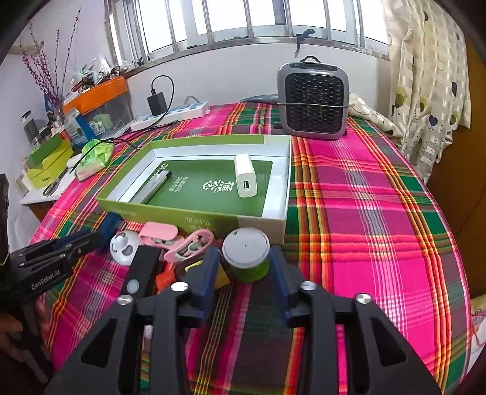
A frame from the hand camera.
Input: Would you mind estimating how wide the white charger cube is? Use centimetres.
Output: 2.0
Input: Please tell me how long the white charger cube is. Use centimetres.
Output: 5.0
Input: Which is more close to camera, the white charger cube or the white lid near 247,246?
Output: white lid
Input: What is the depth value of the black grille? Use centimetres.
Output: 23.5
